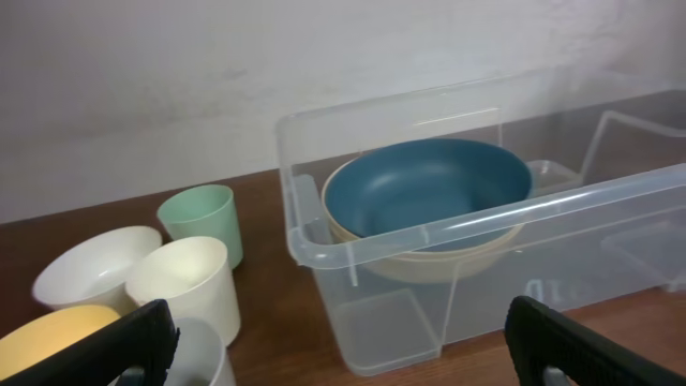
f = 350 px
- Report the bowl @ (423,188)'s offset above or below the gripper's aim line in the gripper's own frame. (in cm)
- down 11.1 cm
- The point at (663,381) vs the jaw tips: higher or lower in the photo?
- lower
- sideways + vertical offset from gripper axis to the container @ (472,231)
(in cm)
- right 7.3 cm, then down 3.3 cm
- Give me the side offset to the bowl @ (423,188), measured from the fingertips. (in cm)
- right 9.8 cm
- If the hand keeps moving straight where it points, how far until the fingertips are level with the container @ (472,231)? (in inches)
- 3.8 in
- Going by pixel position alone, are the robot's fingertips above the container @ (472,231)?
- no
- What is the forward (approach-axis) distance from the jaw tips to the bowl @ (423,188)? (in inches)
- 12.6 in
